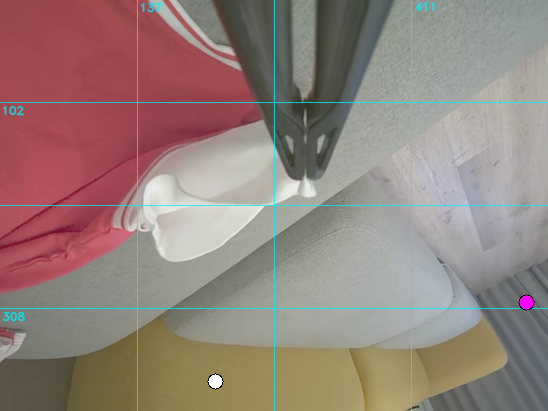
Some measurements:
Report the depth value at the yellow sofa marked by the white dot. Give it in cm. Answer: 75.4 cm
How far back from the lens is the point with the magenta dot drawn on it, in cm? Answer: 242.9 cm
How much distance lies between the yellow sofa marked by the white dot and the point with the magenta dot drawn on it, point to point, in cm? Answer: 314.2 cm
